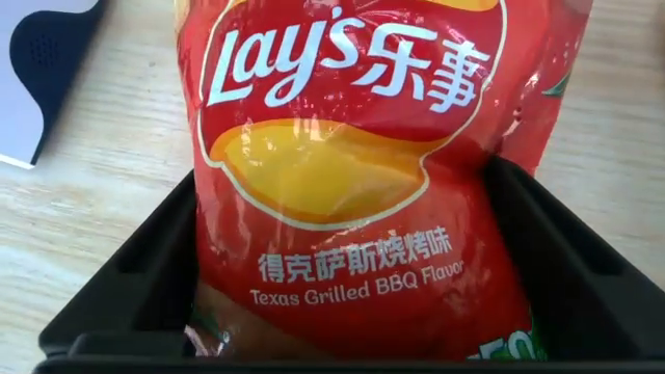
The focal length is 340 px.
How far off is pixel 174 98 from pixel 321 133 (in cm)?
14.3

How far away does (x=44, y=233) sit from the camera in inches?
7.31

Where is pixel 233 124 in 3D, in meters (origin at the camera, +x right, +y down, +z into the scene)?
(-0.024, -0.016, 0.082)

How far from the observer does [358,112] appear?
0.081 m

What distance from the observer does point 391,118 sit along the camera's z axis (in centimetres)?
8.2

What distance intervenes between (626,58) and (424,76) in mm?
152

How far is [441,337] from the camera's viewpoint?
0.252 ft

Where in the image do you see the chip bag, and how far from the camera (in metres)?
(343, 178), 0.078 metres

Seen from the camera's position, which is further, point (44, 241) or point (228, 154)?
point (44, 241)

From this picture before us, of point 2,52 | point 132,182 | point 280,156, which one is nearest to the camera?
point 280,156

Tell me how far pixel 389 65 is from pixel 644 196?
15.8 cm

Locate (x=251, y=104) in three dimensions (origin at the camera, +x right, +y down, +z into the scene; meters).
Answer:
(-0.020, -0.020, 0.082)

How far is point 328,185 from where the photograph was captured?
0.252ft

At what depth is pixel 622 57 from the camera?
0.552 ft

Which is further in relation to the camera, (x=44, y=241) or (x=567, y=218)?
(x=44, y=241)

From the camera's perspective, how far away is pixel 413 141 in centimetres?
8.4

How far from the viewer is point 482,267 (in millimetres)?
81

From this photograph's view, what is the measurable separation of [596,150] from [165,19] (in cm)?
23.9
